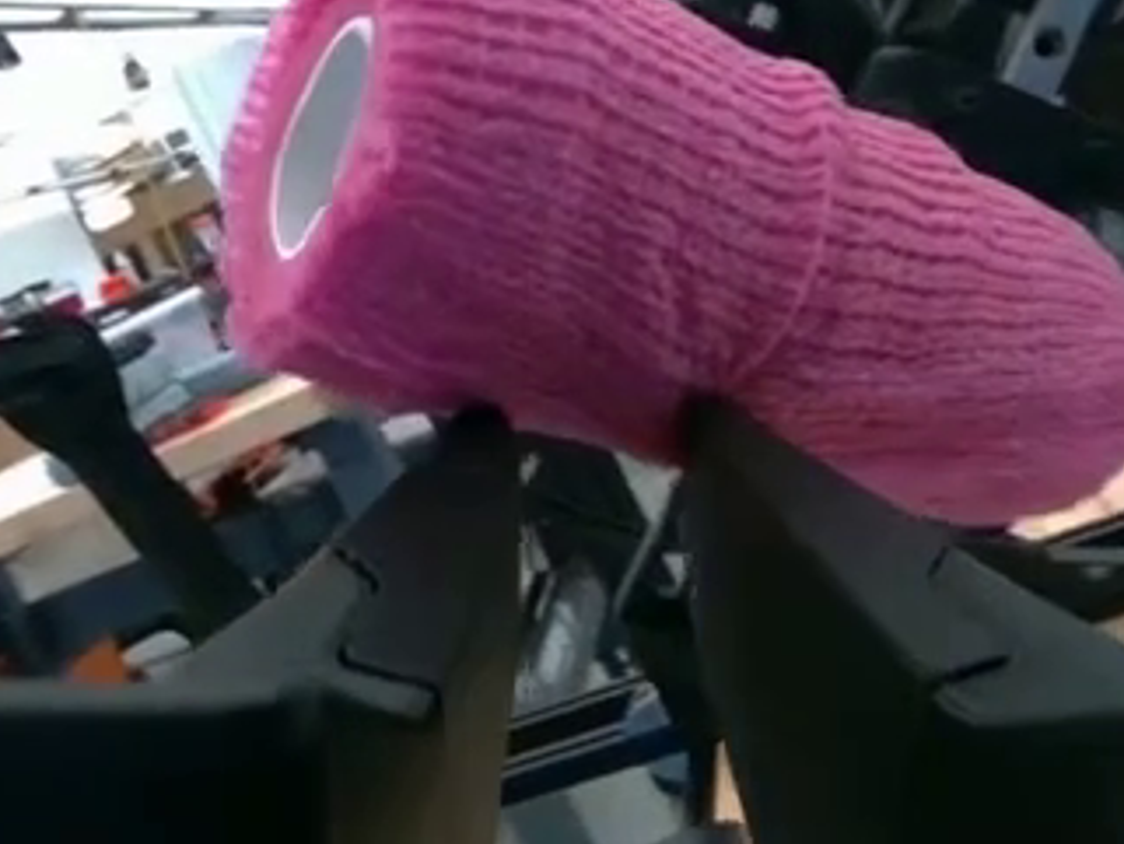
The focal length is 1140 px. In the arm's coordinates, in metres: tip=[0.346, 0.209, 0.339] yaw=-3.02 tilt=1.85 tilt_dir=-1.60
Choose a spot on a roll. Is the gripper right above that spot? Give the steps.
Roll: pixel (583, 222)
Where the gripper would land: (606, 462)
Offset right in the image ≈ 0.008 m (as if seen from straight overhead; perspective puts the point's pixel left of the landing spot)
Offset up in the image ≈ -0.011 m (as if seen from straight overhead; perspective puts the point's pixel above the landing spot)
Image right, in the arm's axes = (cos(yaw), sin(yaw)) = (cos(-3.02), sin(-3.02)) = (-0.993, -0.121)
Image up, in the arm's axes = (-sin(yaw), cos(yaw)) = (0.121, -0.993)
Move = offset right × image right + offset up × image up = 0.008 × (-0.993, -0.121) + (-0.011) × (0.121, -0.993) = (-0.009, 0.010) m
New position = tip + move = (0.346, 0.209) + (-0.009, 0.010) = (0.337, 0.219) m
Distance to move = √((-0.009)² + 0.010²) = 0.013 m
Lined up (within 0.02 m)? 0.013 < 0.02, so yes
